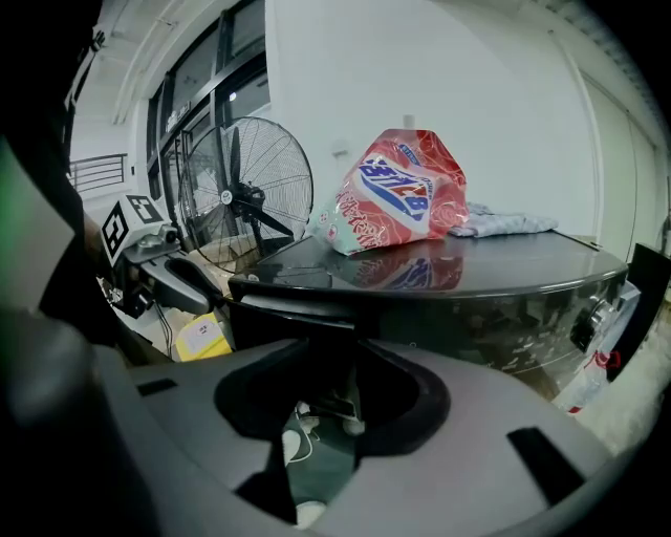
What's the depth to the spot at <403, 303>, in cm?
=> Approximately 11.7 cm
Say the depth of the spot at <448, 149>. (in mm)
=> Approximately 580 mm
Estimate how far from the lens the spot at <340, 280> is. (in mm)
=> Approximately 134 mm
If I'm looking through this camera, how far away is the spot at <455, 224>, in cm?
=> Approximately 22.1 cm
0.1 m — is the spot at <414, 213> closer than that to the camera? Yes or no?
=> No
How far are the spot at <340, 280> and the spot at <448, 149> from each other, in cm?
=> Approximately 92.4 cm
